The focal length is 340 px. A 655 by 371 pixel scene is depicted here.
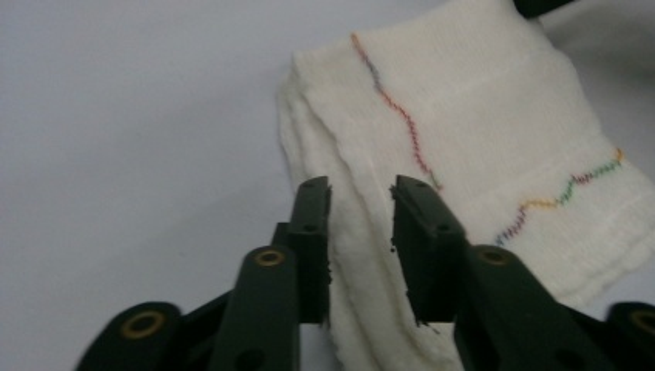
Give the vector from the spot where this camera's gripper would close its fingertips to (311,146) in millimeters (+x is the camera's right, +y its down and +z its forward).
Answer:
(-16, -23, 15)

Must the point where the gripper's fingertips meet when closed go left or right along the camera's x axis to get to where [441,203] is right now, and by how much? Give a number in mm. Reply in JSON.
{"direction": "right", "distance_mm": 19}

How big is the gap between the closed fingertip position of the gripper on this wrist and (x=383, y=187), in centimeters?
1.3

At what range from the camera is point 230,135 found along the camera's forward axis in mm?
146

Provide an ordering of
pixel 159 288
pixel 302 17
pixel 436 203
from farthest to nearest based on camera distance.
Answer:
pixel 302 17, pixel 159 288, pixel 436 203

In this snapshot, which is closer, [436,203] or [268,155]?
[436,203]

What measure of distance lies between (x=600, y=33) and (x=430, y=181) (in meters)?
0.17

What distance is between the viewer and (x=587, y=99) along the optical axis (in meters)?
0.18

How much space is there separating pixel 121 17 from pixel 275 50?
80 mm

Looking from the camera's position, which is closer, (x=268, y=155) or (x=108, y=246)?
(x=108, y=246)

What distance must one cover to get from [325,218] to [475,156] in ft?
0.29

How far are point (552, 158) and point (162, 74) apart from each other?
0.18 m

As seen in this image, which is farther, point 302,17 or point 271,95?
point 302,17

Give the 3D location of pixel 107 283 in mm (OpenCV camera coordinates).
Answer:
(-77, 34, 116)

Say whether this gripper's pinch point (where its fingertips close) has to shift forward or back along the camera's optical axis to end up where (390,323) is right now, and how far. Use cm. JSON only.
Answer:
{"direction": "back", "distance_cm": 2.0}

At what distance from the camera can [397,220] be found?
3.61 inches

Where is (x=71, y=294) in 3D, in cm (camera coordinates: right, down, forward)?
(-8.7, 3.7, 11.3)

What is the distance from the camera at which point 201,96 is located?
6.03 inches

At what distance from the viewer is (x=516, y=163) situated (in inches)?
5.63

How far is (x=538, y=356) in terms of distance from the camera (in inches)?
1.85

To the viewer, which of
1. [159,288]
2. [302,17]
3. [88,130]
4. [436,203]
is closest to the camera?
[436,203]

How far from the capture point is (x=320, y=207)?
8.4cm

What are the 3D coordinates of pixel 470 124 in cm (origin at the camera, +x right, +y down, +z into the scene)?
(6.3, -2.7, 14.8)

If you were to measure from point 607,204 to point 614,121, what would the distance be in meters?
0.06

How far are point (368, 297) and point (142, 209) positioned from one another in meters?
0.09

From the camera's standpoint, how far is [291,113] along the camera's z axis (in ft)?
0.50

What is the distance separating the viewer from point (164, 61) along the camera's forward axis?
0.523 feet
